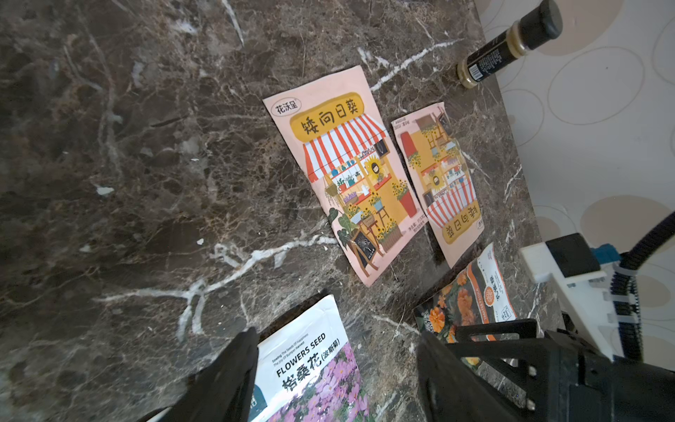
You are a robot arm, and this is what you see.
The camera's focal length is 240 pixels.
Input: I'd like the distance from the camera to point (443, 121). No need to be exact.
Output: It's roughly 0.30 meters from the lens.
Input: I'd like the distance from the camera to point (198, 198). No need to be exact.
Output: It's roughly 0.16 meters from the lens.
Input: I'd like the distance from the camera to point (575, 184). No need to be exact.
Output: It's roughly 0.43 meters from the lens.
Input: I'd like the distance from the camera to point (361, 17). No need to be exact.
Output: It's roughly 0.26 meters from the lens.
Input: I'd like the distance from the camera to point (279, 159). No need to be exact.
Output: It's roughly 0.19 meters from the lens.
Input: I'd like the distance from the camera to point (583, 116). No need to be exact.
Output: It's roughly 0.39 meters from the lens.
